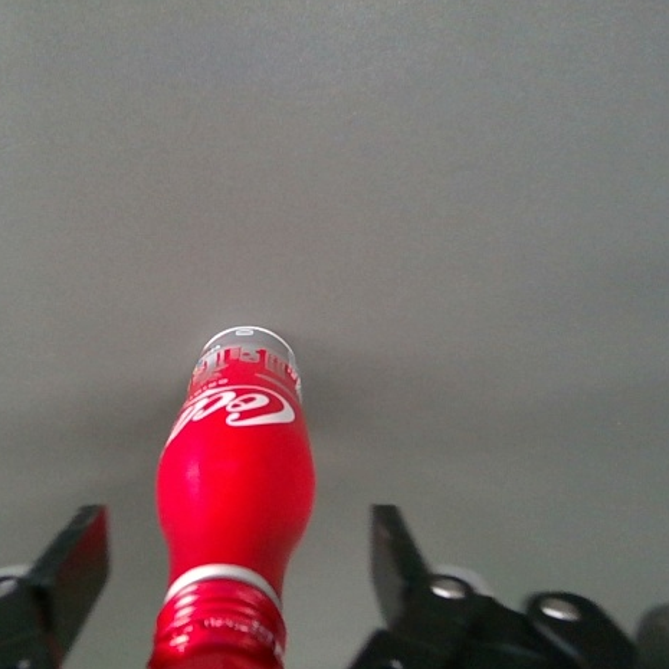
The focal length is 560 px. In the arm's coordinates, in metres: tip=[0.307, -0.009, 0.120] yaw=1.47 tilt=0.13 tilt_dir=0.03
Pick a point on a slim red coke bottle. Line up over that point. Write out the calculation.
Slim red coke bottle: pixel (236, 472)
Where the gripper would land: (232, 523)
Offset right in the image ≈ 0.001 m
Offset up in the image ≈ 0.013 m
Image right, in the arm's axes = (cos(yaw), sin(yaw)) = (cos(1.47), sin(1.47)) = (0.101, 0.995)
Image up, in the arm's axes = (-sin(yaw), cos(yaw)) = (-0.995, 0.101)
Move = offset right × image right + offset up × image up = 0.001 × (0.101, 0.995) + 0.013 × (-0.995, 0.101) = (-0.013, 0.002) m
Goal = tip + move = (0.307, -0.009) + (-0.013, 0.002) = (0.294, -0.007) m
Length of the move = √((-0.013)² + 0.002²) = 0.013 m
Lined up before the move (within 0.02 m)? 0.013 < 0.02, so yes
